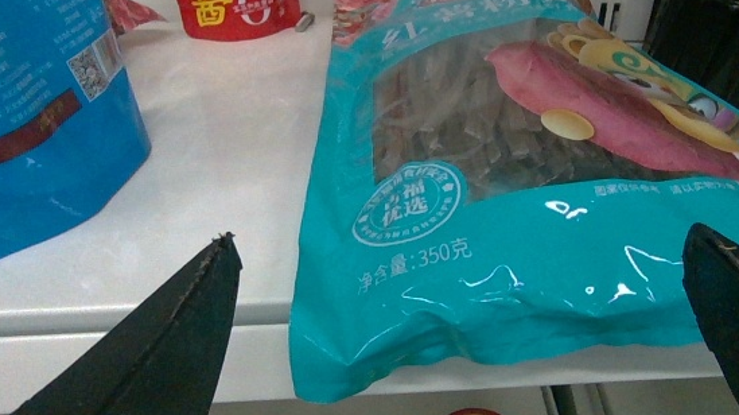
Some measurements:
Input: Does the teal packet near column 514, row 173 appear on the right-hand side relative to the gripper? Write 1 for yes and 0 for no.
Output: 1
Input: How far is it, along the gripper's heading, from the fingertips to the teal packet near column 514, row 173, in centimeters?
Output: 8.7 cm
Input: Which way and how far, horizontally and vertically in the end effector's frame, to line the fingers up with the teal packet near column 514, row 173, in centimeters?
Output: 3.0 cm right, then 4.0 cm down
